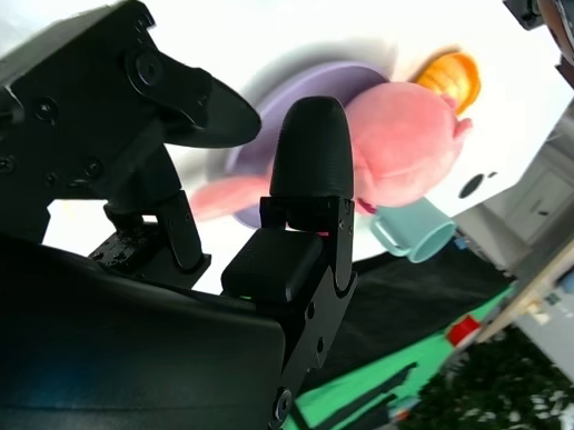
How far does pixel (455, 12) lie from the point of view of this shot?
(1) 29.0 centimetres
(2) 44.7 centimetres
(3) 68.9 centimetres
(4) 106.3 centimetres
2
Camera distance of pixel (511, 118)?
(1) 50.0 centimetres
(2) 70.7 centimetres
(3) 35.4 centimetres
2
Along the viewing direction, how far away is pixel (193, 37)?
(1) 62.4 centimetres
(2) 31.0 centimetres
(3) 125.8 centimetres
2
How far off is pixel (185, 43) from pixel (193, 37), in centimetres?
0.7 centimetres.
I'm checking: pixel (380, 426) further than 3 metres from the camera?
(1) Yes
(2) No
2
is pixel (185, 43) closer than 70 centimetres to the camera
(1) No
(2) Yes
2
